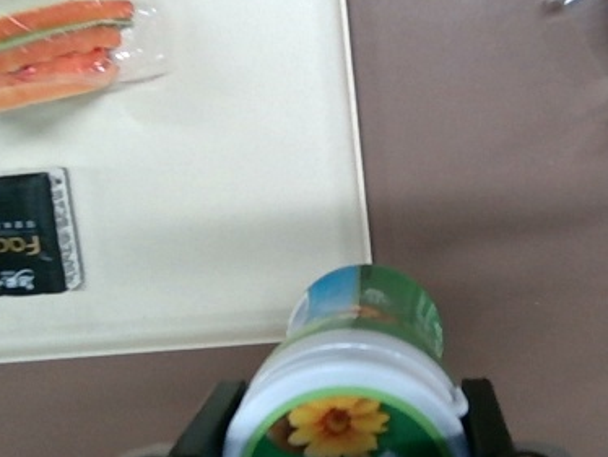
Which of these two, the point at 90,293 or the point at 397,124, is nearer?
the point at 397,124

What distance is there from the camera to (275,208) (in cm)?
39.1

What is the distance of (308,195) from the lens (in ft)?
1.266

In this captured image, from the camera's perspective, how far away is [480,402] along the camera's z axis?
12.8 centimetres

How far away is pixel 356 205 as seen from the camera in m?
0.381

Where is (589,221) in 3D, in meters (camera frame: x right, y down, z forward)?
(0.174, -0.003, 0.363)

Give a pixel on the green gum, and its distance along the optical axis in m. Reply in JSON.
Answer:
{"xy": [348, 454], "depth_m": 0.131}

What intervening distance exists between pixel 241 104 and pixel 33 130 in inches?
5.08

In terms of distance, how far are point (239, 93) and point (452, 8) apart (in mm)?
135

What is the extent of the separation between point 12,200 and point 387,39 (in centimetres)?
23.6

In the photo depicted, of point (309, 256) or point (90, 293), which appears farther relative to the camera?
point (90, 293)

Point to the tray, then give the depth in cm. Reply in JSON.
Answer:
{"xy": [228, 122], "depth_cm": 38.3}

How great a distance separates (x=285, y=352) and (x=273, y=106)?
0.831 feet

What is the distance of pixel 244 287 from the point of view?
40.6 centimetres

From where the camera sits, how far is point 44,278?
15.55 inches

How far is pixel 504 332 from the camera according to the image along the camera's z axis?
389 millimetres

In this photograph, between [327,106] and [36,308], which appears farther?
[36,308]

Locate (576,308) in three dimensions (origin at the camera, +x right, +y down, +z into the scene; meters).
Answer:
(0.171, 0.051, 0.378)

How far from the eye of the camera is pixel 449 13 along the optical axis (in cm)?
34.9
